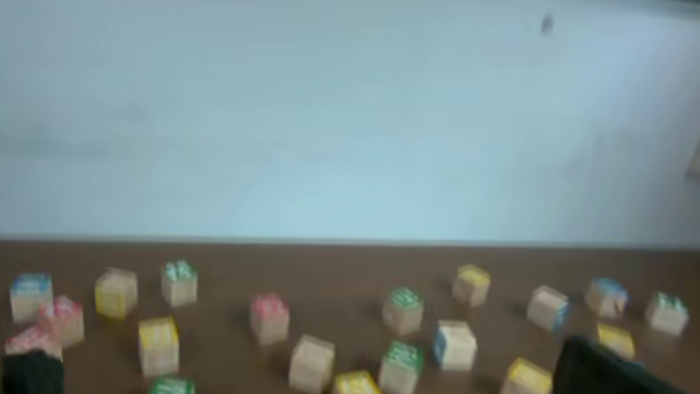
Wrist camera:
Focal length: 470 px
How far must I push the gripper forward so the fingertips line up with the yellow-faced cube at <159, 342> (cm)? 24.8 centimeters in the pointing direction.
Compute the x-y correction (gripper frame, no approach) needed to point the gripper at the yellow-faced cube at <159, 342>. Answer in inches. Go 4.7 inches to the left and 8.6 inches down.
